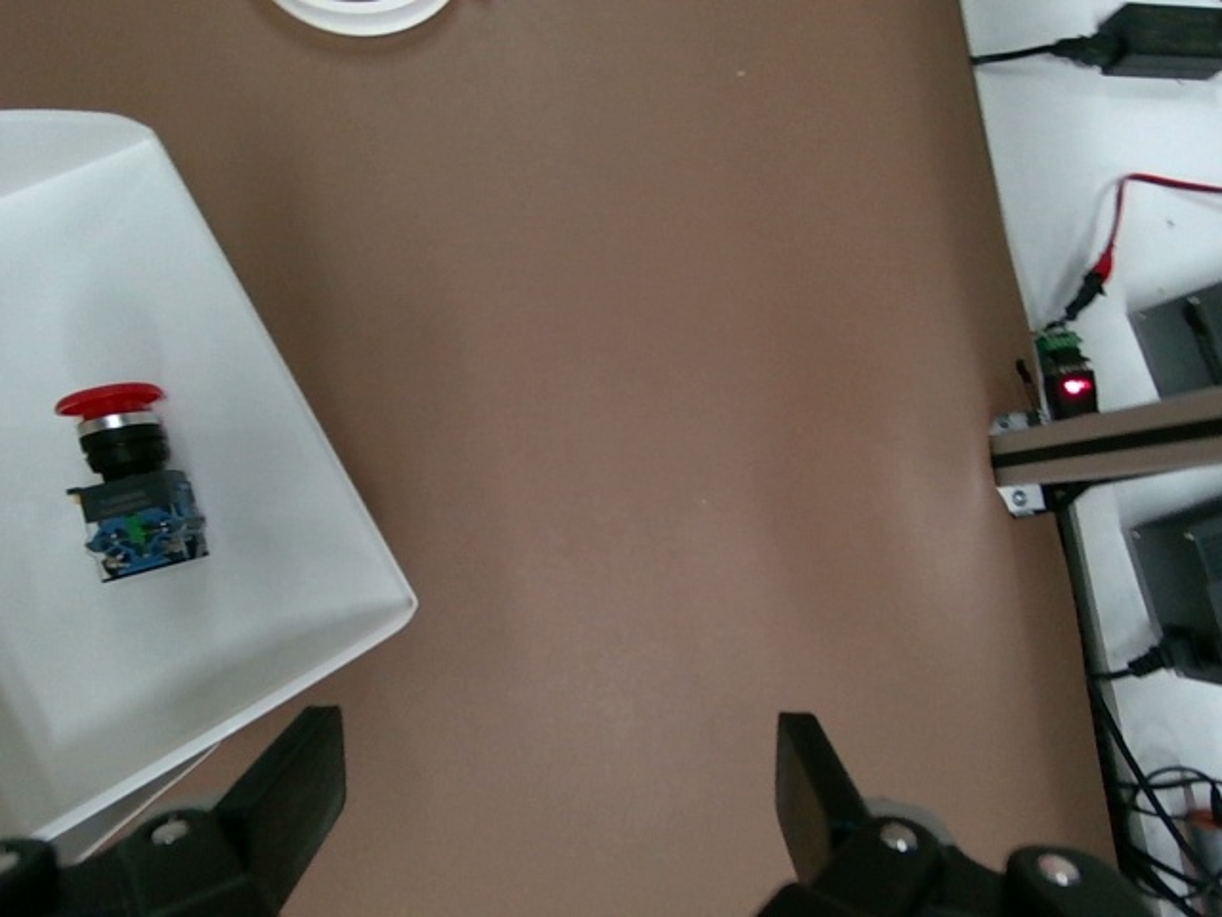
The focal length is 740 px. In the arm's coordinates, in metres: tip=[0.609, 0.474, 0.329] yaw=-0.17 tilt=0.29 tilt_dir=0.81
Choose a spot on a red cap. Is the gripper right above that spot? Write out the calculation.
Red cap: at (128, 396)
Where the gripper would land: (515, 612)
Error right in the image ≈ -0.164 m
Error up in the image ≈ 0.107 m
Image right, in the arm's axes = (cos(yaw), sin(yaw)) = (cos(-0.17), sin(-0.17)) = (0.986, -0.169)
Image up, in the arm's axes = (-sin(yaw), cos(yaw)) = (0.169, 0.986)
Move = error right × image right + error up × image up = -0.164 × (0.986, -0.169) + 0.107 × (0.169, 0.986) = (-0.144, 0.133) m
Goal = tip + move = (0.609, 0.474) + (-0.144, 0.133) = (0.465, 0.607) m
Distance to move = √((-0.144)² + 0.133²) = 0.196 m
Lined up (within 0.02 m)? 0.196 ≥ 0.02, so no
